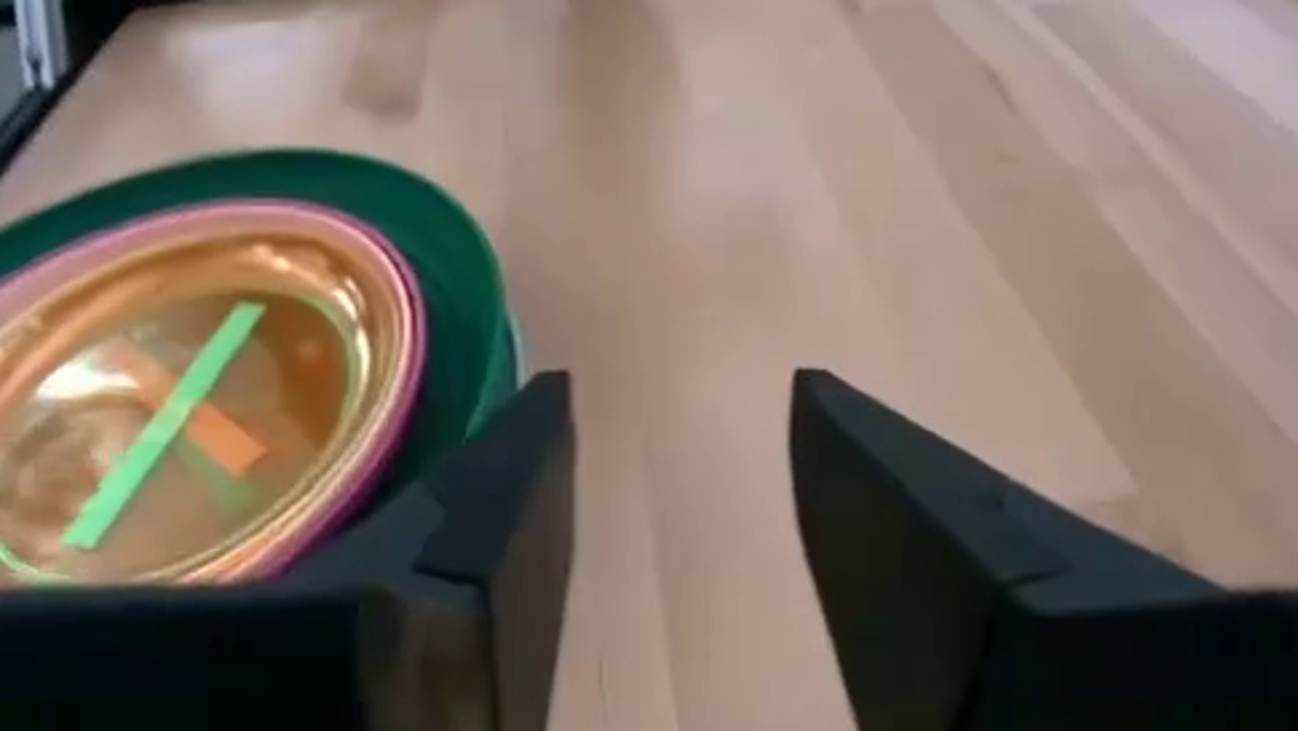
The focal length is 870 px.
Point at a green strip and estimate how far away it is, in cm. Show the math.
Position in the image: (103, 507)
Opposite edges: (76, 544), (256, 304)
Size in pixels = sqrt((256 - 76)**2 + (544 - 304)**2) = 300 px
Real size ~ 9.5 cm
Depth = focal length * real size / size in pixels = 870 * 9.5 / 300 = 27.6 cm
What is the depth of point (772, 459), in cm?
27.1
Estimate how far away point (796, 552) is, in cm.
24.6
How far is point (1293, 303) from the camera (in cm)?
29.2
